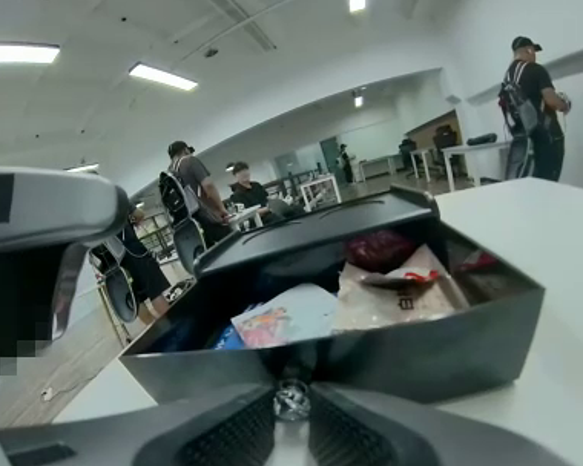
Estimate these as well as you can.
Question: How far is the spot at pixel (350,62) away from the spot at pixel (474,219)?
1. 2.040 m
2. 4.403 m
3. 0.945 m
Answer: 2. 4.403 m

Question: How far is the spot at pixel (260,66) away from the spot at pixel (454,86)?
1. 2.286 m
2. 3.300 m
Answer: 2. 3.300 m

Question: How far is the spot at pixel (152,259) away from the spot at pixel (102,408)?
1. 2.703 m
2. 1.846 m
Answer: 2. 1.846 m

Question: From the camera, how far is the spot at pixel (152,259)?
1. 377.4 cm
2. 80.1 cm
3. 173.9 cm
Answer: 3. 173.9 cm

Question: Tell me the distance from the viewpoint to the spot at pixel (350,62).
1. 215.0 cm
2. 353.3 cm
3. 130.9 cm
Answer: 2. 353.3 cm

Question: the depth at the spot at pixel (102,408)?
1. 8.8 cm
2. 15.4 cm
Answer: 2. 15.4 cm

